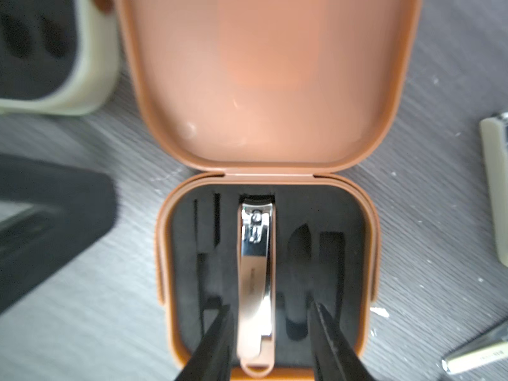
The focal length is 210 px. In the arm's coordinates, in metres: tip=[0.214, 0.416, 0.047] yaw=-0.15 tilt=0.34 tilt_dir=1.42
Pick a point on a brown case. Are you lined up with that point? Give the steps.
Brown case: at (164, 264)
Going straight down, the gripper lands at: (282, 294)
Gap right in the image ≈ -0.055 m
Gap up in the image ≈ 0.018 m
Image right, in the arm's axes = (cos(yaw), sin(yaw)) = (cos(-0.15), sin(-0.15)) = (0.989, -0.149)
Image up, in the arm's axes = (-sin(yaw), cos(yaw)) = (0.149, 0.989)
Move = gap right * image right + gap up * image up = -0.055 * (0.989, -0.149) + 0.018 * (0.149, 0.989) = (-0.052, 0.026) m
Goal = tip + move = (0.214, 0.416) + (-0.052, 0.026) = (0.162, 0.442) m
Distance to move = sqrt((-0.052)^2 + 0.026^2) = 0.058 m
Lined up (within 0.02 m)? 0.058 >= 0.02, so no
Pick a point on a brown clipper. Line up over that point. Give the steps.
Brown clipper: at (256, 264)
Going straight down, the gripper lands at: (282, 294)
Gap right in the image ≈ -0.012 m
Gap up in the image ≈ 0.018 m
Image right, in the arm's axes = (cos(yaw), sin(yaw)) = (cos(-0.15), sin(-0.15)) = (0.989, -0.149)
Image up, in the arm's axes = (-sin(yaw), cos(yaw)) = (0.149, 0.989)
Move = gap right * image right + gap up * image up = -0.012 * (0.989, -0.149) + 0.018 * (0.149, 0.989) = (-0.009, 0.020) m
Goal = tip + move = (0.214, 0.416) + (-0.009, 0.020) = (0.205, 0.436) m
Distance to move = sqrt((-0.009)^2 + 0.020^2) = 0.022 m
Lined up before moving (within 0.02 m)? 0.022 >= 0.02, so no
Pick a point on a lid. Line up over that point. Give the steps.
Lid: at (264, 99)
Going straight down, the gripper lands at: (282, 294)
Gap right in the image ≈ -0.008 m
Gap up in the image ≈ 0.086 m
Image right, in the arm's axes = (cos(yaw), sin(yaw)) = (cos(-0.15), sin(-0.15)) = (0.989, -0.149)
Image up, in the arm's axes = (-sin(yaw), cos(yaw)) = (0.149, 0.989)
Move = gap right * image right + gap up * image up = -0.008 * (0.989, -0.149) + 0.086 * (0.149, 0.989) = (0.005, 0.086) m
Goal = tip + move = (0.214, 0.416) + (0.005, 0.086) = (0.219, 0.502) m
Distance to move = sqrt(0.005^2 + 0.086^2) = 0.086 m
Lined up before moving (within 0.02 m)? 0.086 >= 0.02, so no
